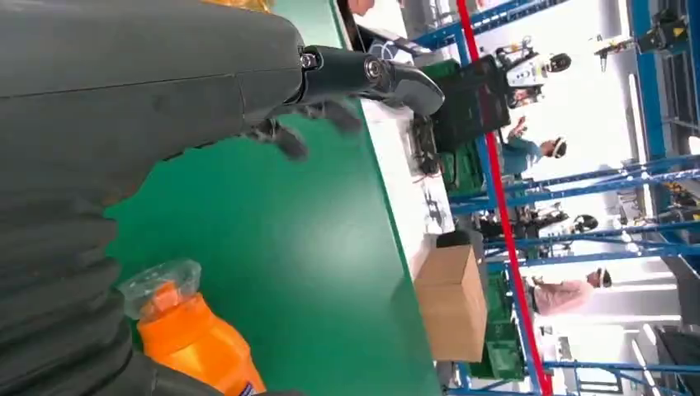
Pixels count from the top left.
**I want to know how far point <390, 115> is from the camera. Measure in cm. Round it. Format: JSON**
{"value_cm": 87}

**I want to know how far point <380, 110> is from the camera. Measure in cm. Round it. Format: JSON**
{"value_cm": 80}

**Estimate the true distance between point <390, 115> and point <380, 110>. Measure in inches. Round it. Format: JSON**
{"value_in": 3}

